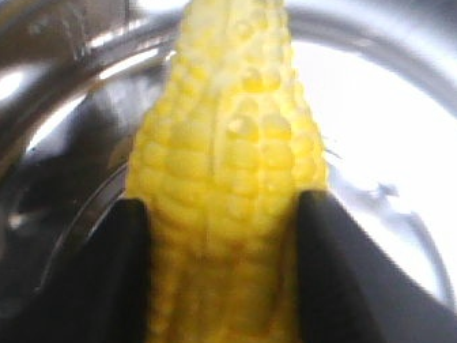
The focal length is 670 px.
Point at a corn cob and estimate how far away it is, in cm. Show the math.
Position in the image: (226, 154)
Endpoints: (127, 188), (309, 188)
Apparent span = 309 - 127 = 182 px
Actual span ≈ 3.2 cm
Distance from the camera = focal length * actual span / apparent span = 670 * 3.2 / 182 = 11.8 cm
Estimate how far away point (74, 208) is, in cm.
18.3
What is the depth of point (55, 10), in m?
0.164
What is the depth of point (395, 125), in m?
0.190
